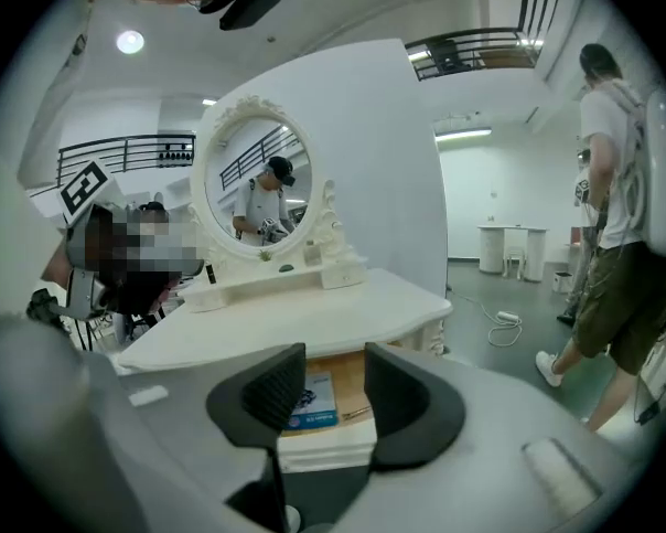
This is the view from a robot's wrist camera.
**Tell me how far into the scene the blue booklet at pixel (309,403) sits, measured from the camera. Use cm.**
28.1 centimetres.

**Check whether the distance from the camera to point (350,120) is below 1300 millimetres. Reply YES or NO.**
YES.

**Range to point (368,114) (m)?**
0.645 metres.

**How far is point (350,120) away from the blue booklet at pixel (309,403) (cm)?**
110.8 centimetres.

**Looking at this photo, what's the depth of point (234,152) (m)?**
0.586 metres.

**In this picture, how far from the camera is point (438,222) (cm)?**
68.2 centimetres.

